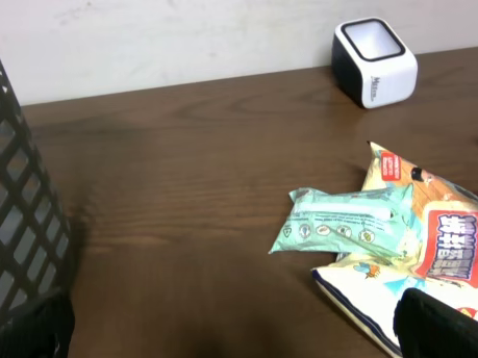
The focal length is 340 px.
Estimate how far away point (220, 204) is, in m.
0.381
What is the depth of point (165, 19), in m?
0.527
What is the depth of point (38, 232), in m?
0.251
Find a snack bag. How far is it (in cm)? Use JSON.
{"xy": [448, 264], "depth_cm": 25.8}
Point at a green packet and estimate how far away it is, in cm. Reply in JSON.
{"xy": [355, 223], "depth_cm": 28.5}
